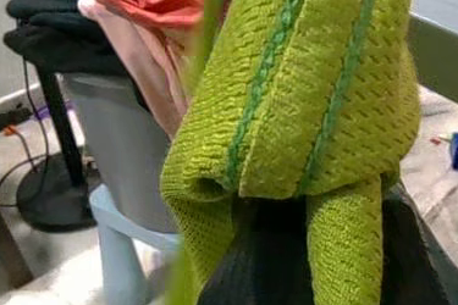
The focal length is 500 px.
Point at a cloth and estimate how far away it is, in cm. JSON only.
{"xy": [304, 104], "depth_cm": 6.0}
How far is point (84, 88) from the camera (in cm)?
60.0
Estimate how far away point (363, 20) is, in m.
0.062
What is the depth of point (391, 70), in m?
0.063
